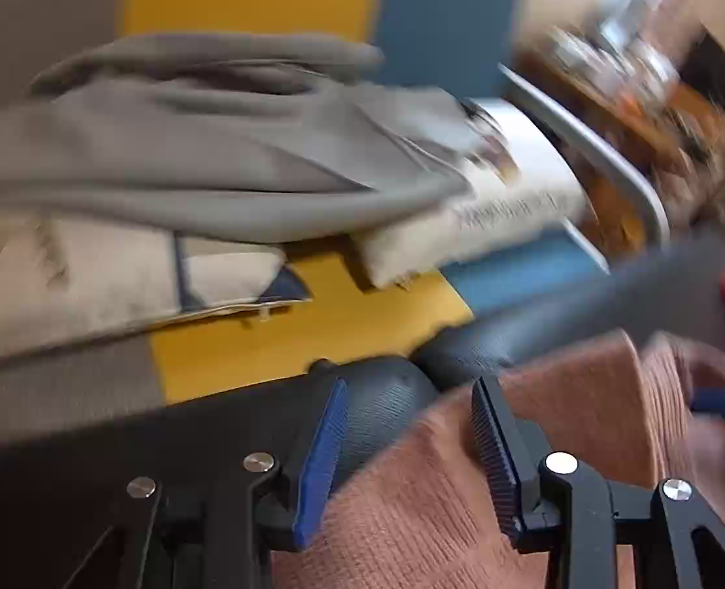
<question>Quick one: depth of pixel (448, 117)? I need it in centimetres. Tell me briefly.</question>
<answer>Somewhere near 53.2 centimetres.</answer>
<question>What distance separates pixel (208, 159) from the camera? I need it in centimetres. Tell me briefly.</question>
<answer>Close to 35.6 centimetres.</answer>
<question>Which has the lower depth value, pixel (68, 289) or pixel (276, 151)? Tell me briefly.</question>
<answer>Pixel (68, 289) sits closer.</answer>
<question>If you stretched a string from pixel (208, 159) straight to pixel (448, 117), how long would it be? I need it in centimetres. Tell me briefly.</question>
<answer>approx 35.1 centimetres</answer>
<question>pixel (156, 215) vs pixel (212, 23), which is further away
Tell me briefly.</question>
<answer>The farther one is pixel (212, 23).</answer>
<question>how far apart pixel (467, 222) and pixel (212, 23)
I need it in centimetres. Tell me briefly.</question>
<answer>They're about 45.3 centimetres apart.</answer>
